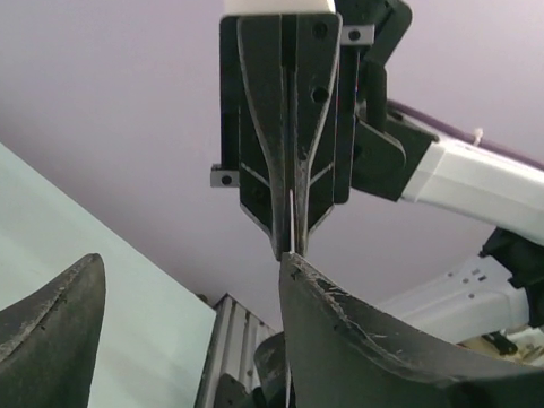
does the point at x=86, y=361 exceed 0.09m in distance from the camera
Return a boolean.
true
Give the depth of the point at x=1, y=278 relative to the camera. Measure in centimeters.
46.6cm
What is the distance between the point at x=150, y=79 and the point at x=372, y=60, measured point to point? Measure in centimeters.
47.0cm
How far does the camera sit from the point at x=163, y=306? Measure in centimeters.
65.2cm
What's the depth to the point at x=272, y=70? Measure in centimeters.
23.6cm
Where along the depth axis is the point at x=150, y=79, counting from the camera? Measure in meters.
0.726m
